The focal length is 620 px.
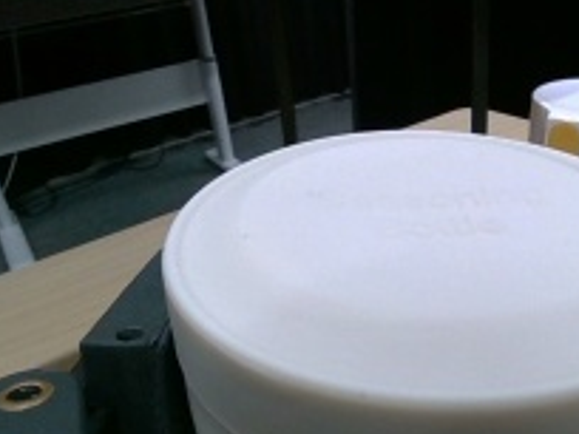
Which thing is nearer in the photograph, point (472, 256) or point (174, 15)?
point (472, 256)

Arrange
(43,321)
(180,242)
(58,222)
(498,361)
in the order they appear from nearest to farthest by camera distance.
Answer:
(498,361)
(180,242)
(43,321)
(58,222)

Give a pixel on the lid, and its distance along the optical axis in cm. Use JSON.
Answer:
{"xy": [432, 248], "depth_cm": 7.1}

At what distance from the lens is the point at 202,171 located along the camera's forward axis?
231.3 centimetres

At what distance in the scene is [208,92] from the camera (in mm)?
2186

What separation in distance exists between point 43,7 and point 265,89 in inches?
95.72

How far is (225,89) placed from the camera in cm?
249.9

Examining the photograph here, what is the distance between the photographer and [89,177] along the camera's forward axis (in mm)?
2377

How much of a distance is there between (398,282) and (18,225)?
6.609ft

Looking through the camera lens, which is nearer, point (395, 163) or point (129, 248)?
point (395, 163)

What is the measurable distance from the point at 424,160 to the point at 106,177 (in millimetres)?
2377

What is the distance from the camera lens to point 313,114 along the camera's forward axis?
2.728 meters

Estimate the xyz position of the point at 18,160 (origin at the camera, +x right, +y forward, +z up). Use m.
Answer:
(-0.900, 2.172, 0.187)

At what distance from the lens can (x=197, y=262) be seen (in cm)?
7.2

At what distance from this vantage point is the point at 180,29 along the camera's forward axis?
7.075 ft

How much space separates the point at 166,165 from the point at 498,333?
93.99 inches

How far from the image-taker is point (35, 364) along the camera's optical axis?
39.4 centimetres

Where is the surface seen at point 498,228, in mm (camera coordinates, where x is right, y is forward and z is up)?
(26, 73, -1)
